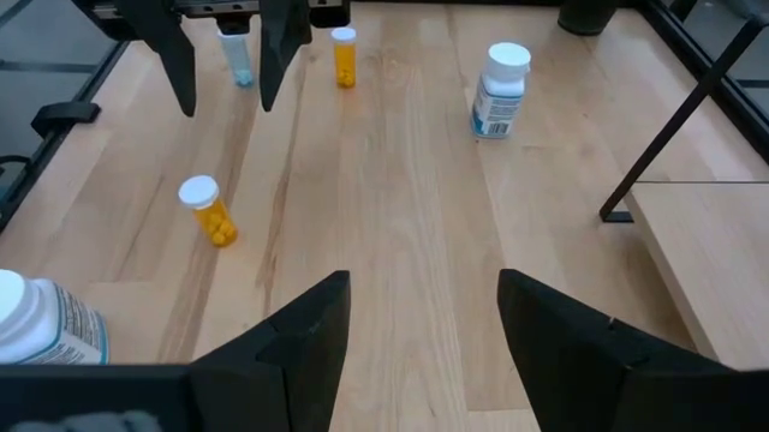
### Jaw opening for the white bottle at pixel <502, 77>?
Roughly 0.043 metres.

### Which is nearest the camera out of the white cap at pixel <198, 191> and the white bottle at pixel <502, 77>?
The white cap.

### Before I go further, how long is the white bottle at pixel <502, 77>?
Roughly 0.090 metres.

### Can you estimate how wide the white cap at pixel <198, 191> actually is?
Roughly 0.028 metres.

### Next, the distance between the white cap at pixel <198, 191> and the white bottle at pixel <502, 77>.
Roughly 0.277 metres.

